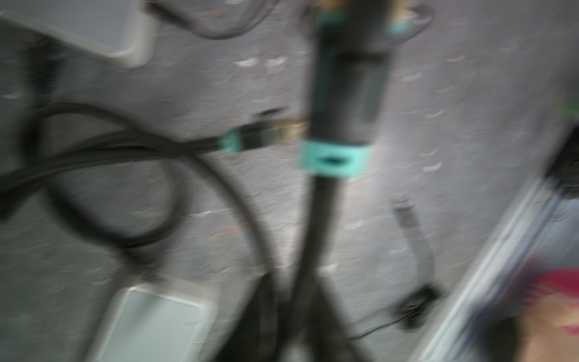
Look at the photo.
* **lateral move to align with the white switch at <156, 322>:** left 10.4 centimeters
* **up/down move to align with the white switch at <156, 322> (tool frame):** down 8.6 centimeters
